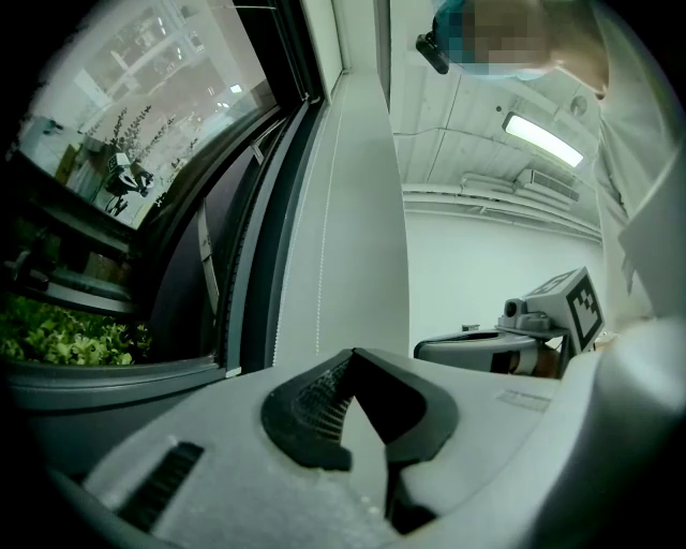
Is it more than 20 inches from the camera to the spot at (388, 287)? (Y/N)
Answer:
N
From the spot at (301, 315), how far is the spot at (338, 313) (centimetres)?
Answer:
about 6.5 centimetres
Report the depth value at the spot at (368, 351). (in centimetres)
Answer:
about 10.0 centimetres
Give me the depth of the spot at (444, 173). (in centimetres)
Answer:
about 156.1 centimetres
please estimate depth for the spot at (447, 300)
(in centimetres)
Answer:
about 158.2 centimetres
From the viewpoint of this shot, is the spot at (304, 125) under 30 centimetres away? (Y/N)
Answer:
N
